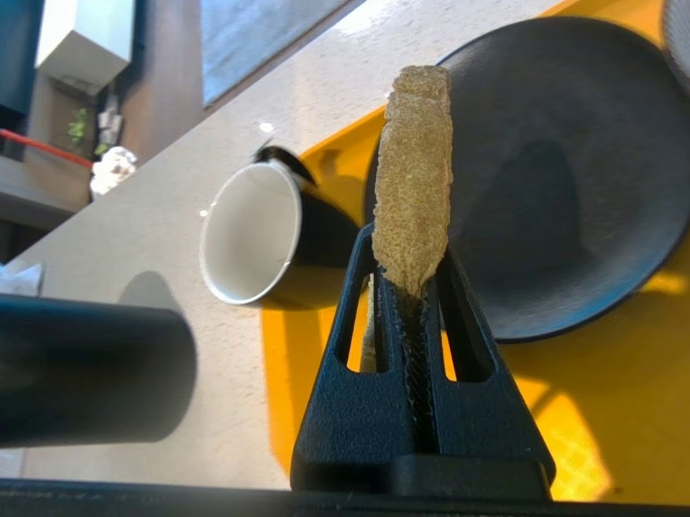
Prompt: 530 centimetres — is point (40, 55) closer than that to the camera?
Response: Yep

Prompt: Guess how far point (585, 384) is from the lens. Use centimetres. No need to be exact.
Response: 24 centimetres

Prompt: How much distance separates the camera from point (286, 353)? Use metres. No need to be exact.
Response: 0.33 metres

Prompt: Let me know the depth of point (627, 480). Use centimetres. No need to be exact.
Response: 22 centimetres

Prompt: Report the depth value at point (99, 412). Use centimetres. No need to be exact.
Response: 38 centimetres

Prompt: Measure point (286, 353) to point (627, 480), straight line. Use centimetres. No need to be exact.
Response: 22 centimetres

